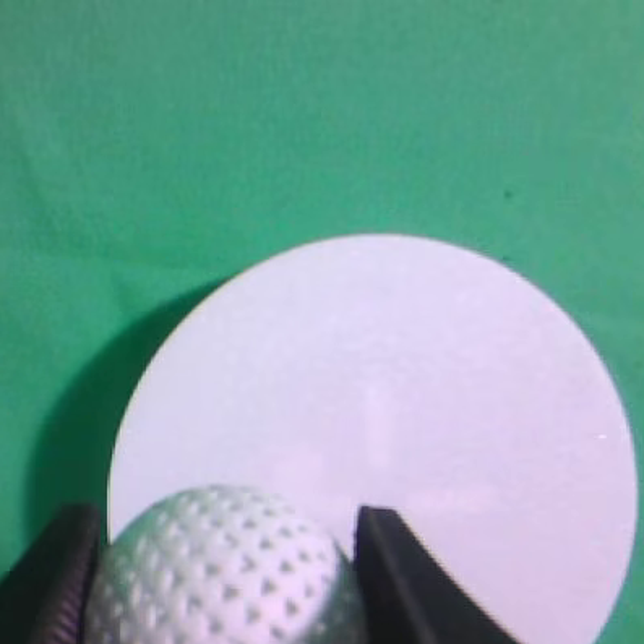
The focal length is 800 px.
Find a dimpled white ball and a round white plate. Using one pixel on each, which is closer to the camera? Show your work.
Dimpled white ball: pixel (226, 636), depth ≈ 9.3 cm
Round white plate: pixel (391, 372), depth ≈ 18.3 cm
Compare the depths: 9.3 < 18.3
Closer: dimpled white ball
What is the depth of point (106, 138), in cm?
19.8
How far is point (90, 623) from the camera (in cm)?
9.9
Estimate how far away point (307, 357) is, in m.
0.182
